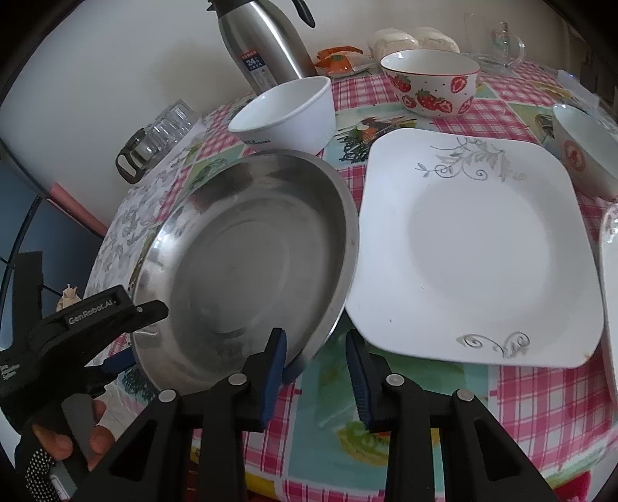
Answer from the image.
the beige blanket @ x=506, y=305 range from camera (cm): Not in this picture
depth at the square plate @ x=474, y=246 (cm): 13
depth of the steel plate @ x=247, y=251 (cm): 20
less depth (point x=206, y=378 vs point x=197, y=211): point x=206, y=378
